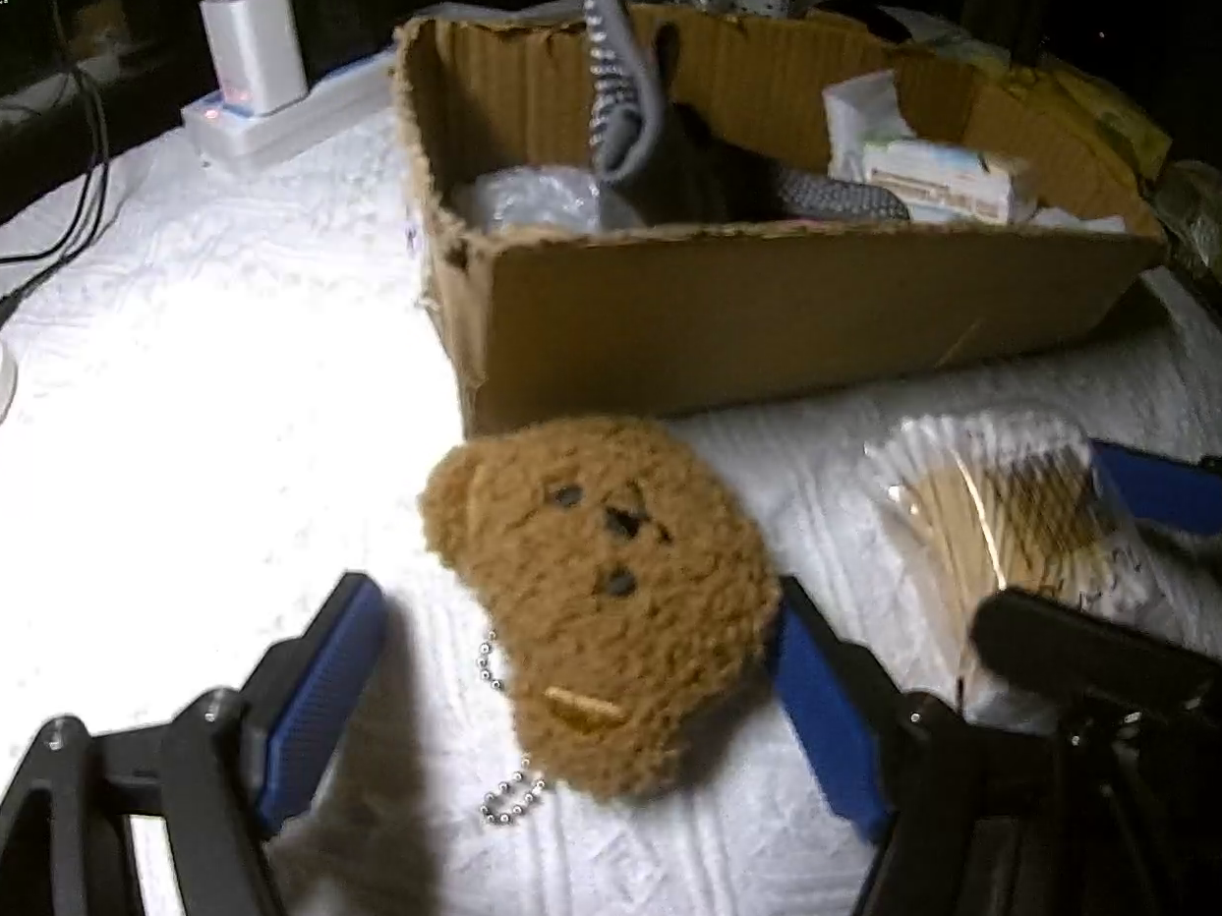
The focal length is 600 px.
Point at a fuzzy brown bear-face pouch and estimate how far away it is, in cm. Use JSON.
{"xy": [608, 600], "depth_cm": 9.3}
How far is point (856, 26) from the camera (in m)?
0.18
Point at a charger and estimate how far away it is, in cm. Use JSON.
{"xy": [254, 51], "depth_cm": 18.8}
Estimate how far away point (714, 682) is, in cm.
9.0
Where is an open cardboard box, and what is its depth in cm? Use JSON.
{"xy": [765, 307], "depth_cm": 11.3}
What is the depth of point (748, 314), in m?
0.12
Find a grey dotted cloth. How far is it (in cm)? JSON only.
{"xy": [618, 81], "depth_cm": 8.6}
